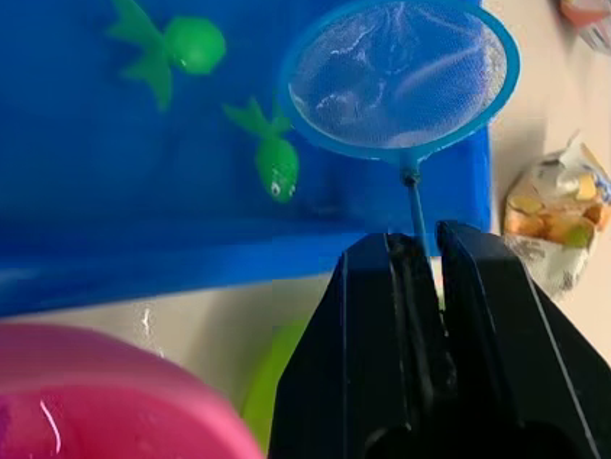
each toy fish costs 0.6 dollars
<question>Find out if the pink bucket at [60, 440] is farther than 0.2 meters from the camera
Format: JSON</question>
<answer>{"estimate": false}</answer>
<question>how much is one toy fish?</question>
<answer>0.6 dollars</answer>
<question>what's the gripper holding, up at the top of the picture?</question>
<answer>a small blue net</answer>
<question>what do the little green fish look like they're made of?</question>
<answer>soft plastic or rubber</answer>
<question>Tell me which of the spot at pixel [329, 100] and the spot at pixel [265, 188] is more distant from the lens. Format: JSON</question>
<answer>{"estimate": "spot at pixel [265, 188]"}</answer>
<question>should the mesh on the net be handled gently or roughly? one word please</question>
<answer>gently</answer>
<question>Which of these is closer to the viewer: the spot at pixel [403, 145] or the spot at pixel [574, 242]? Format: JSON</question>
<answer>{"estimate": "spot at pixel [403, 145]"}</answer>
